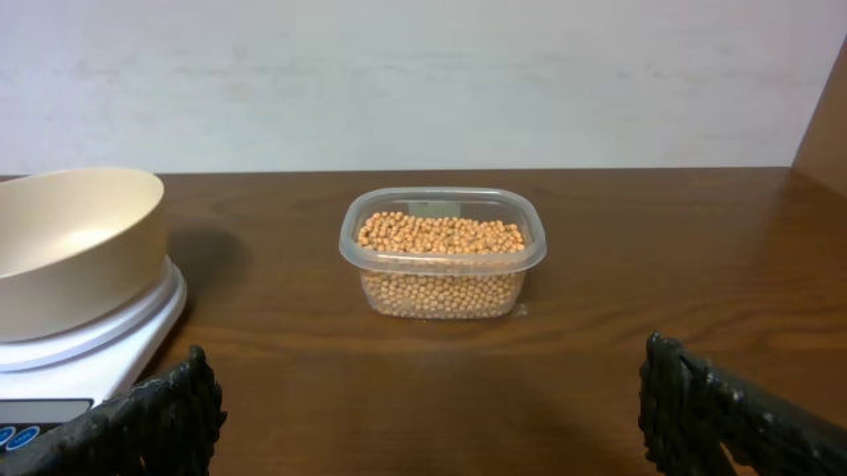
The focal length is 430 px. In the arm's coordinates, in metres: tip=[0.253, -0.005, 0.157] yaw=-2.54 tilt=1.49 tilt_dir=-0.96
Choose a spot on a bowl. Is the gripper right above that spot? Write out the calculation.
Bowl: at (84, 230)
Where the gripper would land: below the picture
Gap right in the picture ≈ -0.293 m
Gap up in the picture ≈ 0.253 m
Picture right, in the arm's axes = (cos(yaw), sin(yaw)) = (cos(-2.54), sin(-2.54)) = (-0.824, -0.566)
Picture up, in the arm's axes = (-sin(yaw), cos(yaw)) = (0.566, -0.824)
Move = gap right × picture right + gap up × picture up = -0.293 × (-0.824, -0.566) + 0.253 × (0.566, -0.824) = (0.385, -0.043) m
Goal = tip + move = (0.253, -0.005) + (0.385, -0.043) = (0.638, -0.048) m
Distance to move = √(0.385² + (-0.043)²) = 0.387 m
Lined up (within 0.02 m)? 0.387 ≥ 0.02, so no
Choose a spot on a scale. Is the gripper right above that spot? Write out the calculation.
Scale: at (69, 369)
Where the gripper would land: below the picture
Gap right in the picture ≈ -0.233 m
Gap up in the picture ≈ 0.134 m
Picture right, in the arm's axes = (cos(yaw), sin(yaw)) = (cos(-2.54), sin(-2.54)) = (-0.824, -0.566)
Picture up, in the arm's axes = (-sin(yaw), cos(yaw)) = (0.566, -0.824)
Move = gap right × picture right + gap up × picture up = -0.233 × (-0.824, -0.566) + 0.134 × (0.566, -0.824) = (0.268, 0.021) m
Goal = tip + move = (0.253, -0.005) + (0.268, 0.021) = (0.521, 0.016) m
Distance to move = √(0.268² + 0.021²) = 0.269 m
Lined up (within 0.02 m)? 0.269 ≥ 0.02, so no
